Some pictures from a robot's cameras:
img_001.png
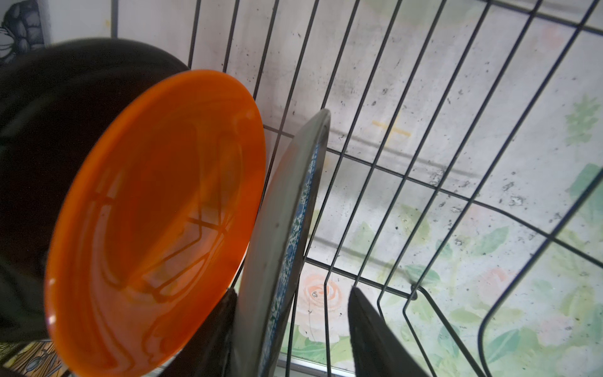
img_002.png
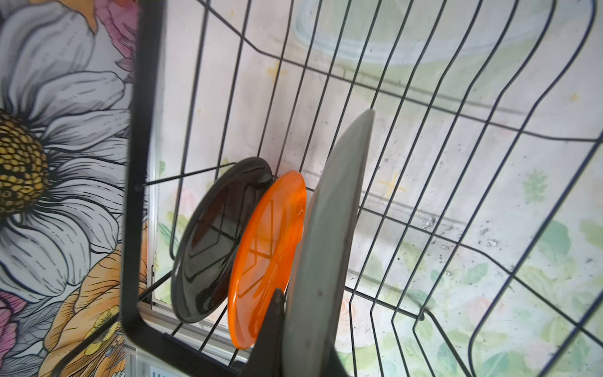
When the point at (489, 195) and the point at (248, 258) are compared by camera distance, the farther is the point at (489, 195).
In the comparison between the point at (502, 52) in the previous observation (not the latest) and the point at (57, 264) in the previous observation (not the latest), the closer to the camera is the point at (57, 264) in the previous observation (not the latest).
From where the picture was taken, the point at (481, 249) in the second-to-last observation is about eight inches away.
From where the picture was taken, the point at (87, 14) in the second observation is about ten inches away.
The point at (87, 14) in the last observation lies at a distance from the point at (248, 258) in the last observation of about thirteen inches.
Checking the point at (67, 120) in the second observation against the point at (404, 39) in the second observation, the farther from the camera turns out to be the point at (67, 120) in the second observation.
